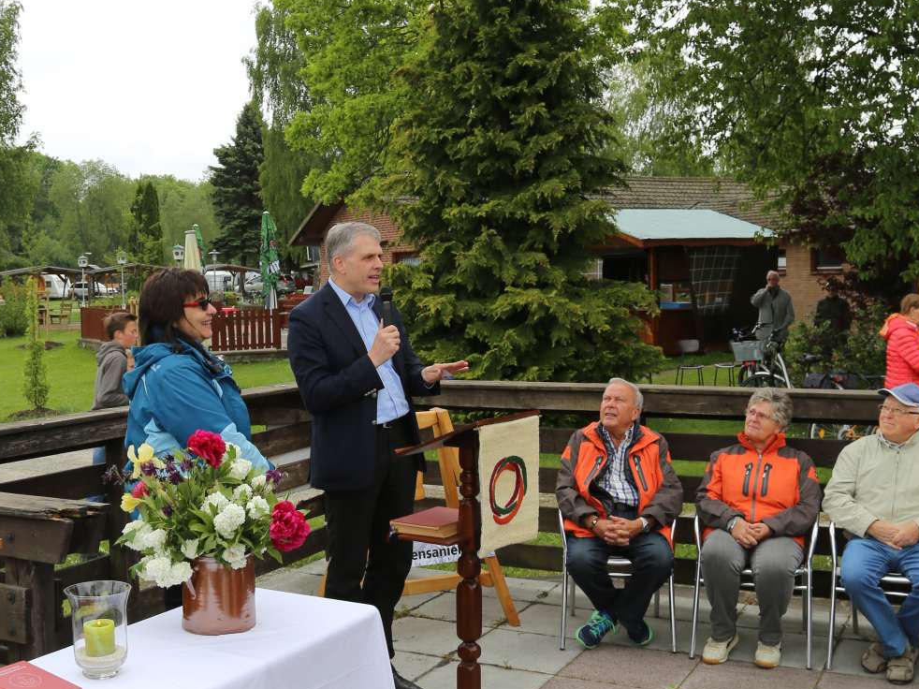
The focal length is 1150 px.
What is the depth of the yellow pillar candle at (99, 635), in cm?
254.1
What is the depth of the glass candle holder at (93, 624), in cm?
255.9
